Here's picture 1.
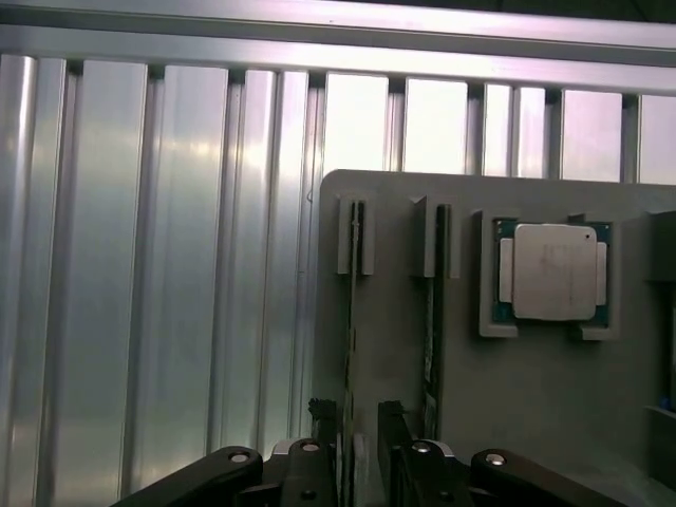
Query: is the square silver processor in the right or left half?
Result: Right.
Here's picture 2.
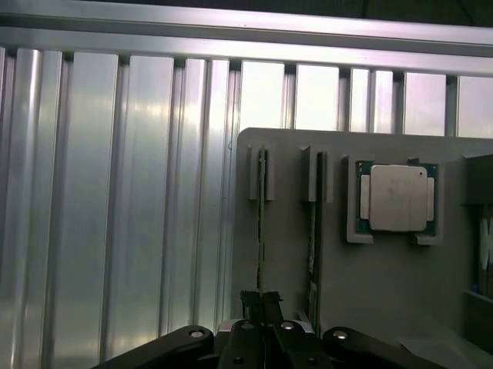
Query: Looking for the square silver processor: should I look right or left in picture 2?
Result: Right.
